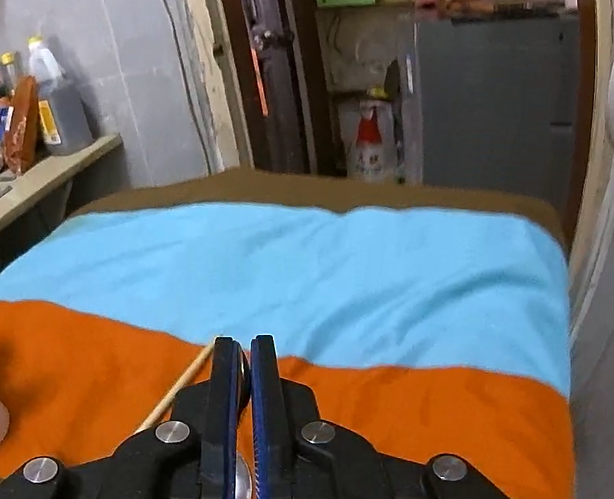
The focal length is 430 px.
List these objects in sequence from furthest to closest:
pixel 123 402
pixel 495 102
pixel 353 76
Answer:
pixel 353 76, pixel 495 102, pixel 123 402

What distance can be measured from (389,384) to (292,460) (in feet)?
0.581

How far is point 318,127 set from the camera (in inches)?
74.59

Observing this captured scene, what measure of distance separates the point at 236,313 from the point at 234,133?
0.530 meters

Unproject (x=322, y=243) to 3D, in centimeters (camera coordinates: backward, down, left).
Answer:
(-33.5, -0.5, -1.3)

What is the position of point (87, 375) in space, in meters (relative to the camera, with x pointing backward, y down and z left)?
(-0.253, 0.089, 0.147)

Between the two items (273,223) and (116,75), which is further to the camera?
(116,75)

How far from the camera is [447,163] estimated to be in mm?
1037

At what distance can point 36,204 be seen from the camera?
71.1 centimetres

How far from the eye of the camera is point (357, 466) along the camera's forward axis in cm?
7.0

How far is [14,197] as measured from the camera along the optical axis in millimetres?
576

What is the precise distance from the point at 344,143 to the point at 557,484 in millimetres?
1957

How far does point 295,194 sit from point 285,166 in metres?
1.106

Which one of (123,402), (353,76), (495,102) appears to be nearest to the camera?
(123,402)

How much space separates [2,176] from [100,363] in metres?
0.686

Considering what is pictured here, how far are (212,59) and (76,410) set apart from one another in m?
0.622

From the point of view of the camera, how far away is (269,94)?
1.361 m

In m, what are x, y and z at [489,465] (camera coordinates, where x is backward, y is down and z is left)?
(-0.186, 0.111, -0.099)

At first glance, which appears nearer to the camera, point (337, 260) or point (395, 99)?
point (337, 260)

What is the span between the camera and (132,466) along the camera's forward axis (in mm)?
64

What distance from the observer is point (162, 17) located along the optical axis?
0.631 meters

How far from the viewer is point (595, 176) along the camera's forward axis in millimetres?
641

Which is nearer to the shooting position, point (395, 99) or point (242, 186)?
point (242, 186)
